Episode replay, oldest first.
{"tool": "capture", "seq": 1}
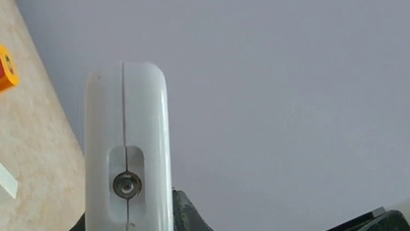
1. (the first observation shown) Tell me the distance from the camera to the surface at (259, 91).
roughly 0.871 metres
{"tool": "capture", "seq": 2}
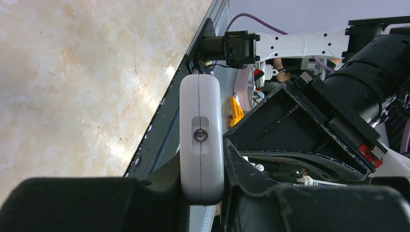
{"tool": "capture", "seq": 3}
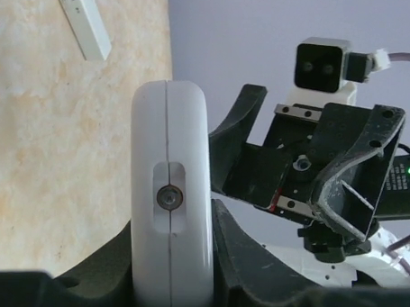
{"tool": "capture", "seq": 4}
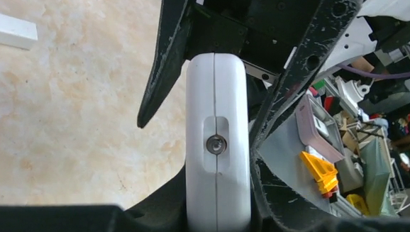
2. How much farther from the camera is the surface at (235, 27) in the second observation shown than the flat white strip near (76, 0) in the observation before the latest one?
0.440 metres
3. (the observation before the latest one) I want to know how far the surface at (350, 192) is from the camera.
roughly 0.260 metres
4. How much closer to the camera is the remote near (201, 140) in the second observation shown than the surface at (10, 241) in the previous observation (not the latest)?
0.248 metres
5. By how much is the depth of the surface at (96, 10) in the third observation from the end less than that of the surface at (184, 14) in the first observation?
0.608 metres
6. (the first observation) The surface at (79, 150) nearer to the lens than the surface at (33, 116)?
nope
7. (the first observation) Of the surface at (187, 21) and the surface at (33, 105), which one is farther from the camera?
the surface at (187, 21)
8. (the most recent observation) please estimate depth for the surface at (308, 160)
roughly 0.836 metres
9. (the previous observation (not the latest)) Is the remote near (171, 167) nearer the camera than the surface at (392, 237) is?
yep
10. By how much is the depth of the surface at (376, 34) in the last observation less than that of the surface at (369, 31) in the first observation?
0.390 metres
